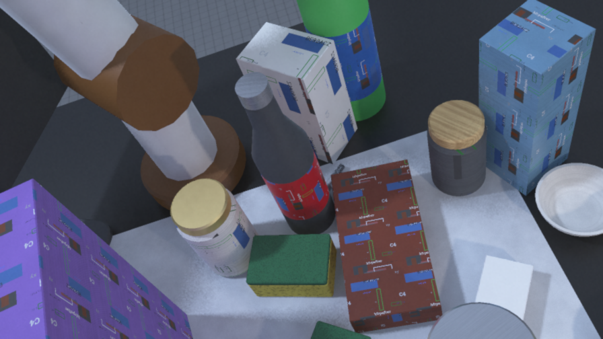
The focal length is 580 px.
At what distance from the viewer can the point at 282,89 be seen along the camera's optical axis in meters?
0.640

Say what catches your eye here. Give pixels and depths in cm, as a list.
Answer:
- box (304, 85): 60.6 cm
- bowl (573, 198): 61.9 cm

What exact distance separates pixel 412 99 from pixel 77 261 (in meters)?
0.473

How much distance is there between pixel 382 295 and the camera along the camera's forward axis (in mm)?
575

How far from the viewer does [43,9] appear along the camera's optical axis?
1.595 ft

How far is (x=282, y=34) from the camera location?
64.6cm

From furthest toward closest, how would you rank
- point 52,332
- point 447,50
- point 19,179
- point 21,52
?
point 19,179 > point 447,50 > point 21,52 > point 52,332

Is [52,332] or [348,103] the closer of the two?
[52,332]

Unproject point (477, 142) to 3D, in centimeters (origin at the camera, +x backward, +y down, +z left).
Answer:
(-58.5, -2.7, -17.8)

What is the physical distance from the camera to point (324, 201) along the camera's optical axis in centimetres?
63.9

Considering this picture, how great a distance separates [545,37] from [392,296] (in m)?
0.279

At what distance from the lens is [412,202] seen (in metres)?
0.625

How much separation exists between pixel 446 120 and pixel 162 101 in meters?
0.292

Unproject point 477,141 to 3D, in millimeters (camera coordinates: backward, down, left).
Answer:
(-585, -28, -178)

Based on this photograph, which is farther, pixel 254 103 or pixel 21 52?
pixel 21 52

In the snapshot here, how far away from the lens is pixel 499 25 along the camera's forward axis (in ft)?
1.715

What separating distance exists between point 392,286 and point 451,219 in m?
0.118

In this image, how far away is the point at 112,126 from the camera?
2.830 feet
